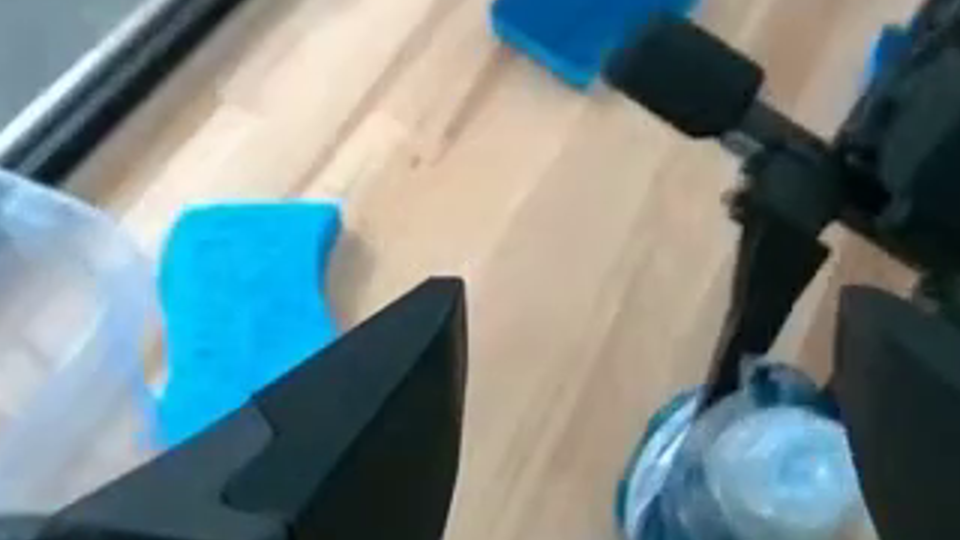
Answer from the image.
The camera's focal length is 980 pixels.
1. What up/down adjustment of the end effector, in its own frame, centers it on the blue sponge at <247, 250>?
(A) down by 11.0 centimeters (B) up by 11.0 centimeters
A
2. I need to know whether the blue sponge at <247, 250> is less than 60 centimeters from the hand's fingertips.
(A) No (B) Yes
B
